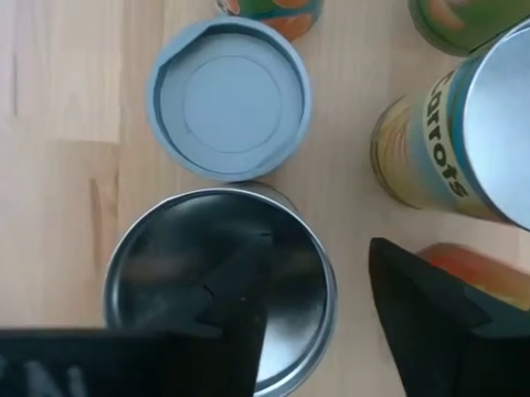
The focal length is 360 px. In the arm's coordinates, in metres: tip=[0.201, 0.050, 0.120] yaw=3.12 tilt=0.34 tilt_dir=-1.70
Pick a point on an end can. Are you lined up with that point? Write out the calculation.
End can: at (178, 238)
Spot straight below the gripper: (323, 259)
Error right in the picture ≈ -0.044 m
Error up in the picture ≈ 0.006 m
Picture right, in the arm's axes = (cos(yaw), sin(yaw)) = (cos(3.12), sin(3.12)) = (-1.000, 0.022)
Picture up, in the arm's axes = (-sin(yaw), cos(yaw)) = (-0.022, -1.000)
Move = error right × picture right + error up × picture up = -0.044 × (-1.000, 0.022) + 0.006 × (-0.022, -1.000) = (0.044, -0.007) m
Target = tip + move = (0.201, 0.050) + (0.044, -0.007) = (0.245, 0.043) m
Length of the move = √(0.044² + (-0.007)²) = 0.045 m
Lined up (within 0.02 m)? 0.045 ≥ 0.02, so no
